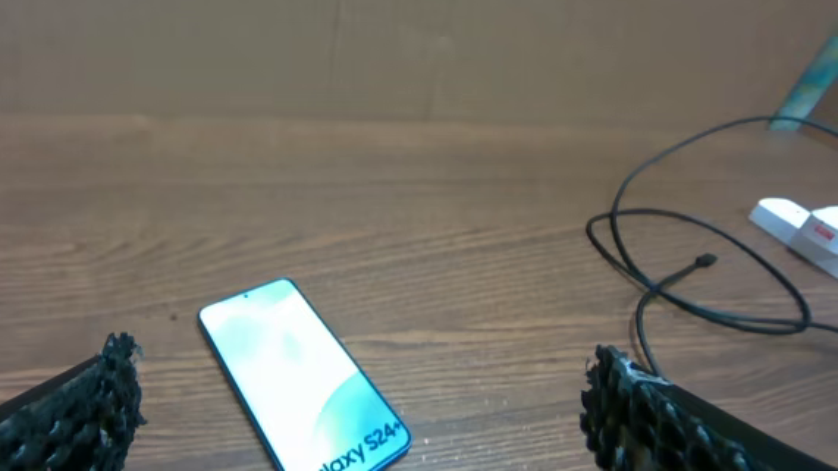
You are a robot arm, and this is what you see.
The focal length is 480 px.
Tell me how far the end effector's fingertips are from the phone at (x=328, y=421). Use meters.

I'd put it at 0.209 meters.

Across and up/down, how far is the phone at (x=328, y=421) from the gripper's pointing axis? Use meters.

Move the gripper 0.024 meters left and 0.165 meters down.

